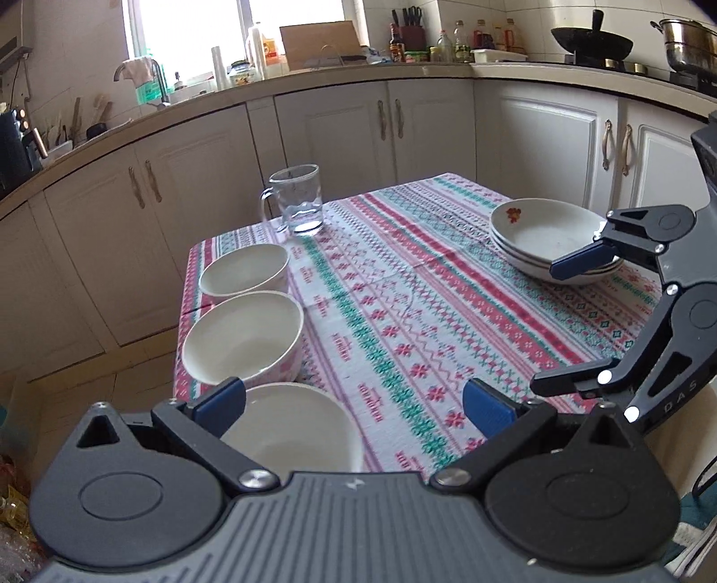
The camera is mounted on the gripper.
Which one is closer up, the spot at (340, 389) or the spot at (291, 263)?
the spot at (340, 389)
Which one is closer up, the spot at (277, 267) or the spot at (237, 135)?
the spot at (277, 267)
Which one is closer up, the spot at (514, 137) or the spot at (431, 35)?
the spot at (514, 137)
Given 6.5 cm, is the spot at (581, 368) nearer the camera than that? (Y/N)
N
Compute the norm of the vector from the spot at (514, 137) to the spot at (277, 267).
103 cm
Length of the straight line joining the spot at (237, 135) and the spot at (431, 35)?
104 cm
